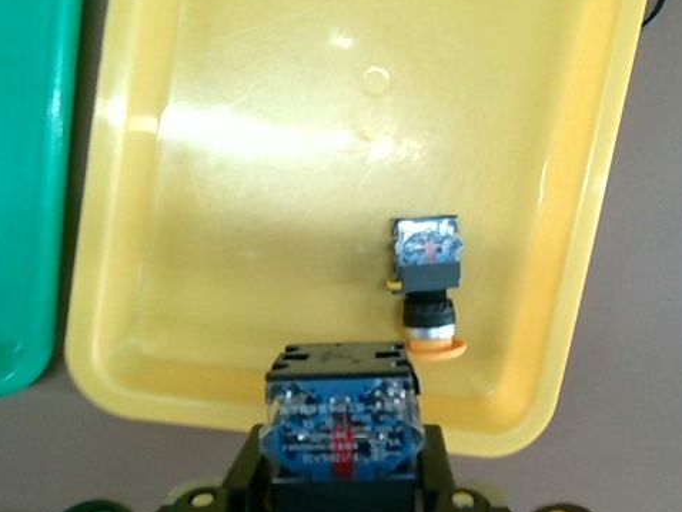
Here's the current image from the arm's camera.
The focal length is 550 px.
### need distance the yellow tray located at x=211, y=170 to the point at x=617, y=163
Give it in m. Tell me briefly.
~0.238 metres

### Is the point at x=6, y=123 at less than 0.5 metres from the camera?
Yep

### What's the distance to the yellow tray located at x=211, y=170 from the camera position? Give it in m. Tell me briefly.
Somewhere near 0.306 metres.

### Nearer to camera: the button located at x=340, y=429, or the point at x=468, y=184? Tell me briefly.
The button located at x=340, y=429.

### The button located at x=340, y=429 from the point at x=189, y=140, distance? Give it in m. Tell me briefly.
Around 0.218 metres.

### how far apart the point at x=464, y=498 and the point at x=6, y=123
Give it in m. Tell me briefly.
Estimated: 0.294 metres.

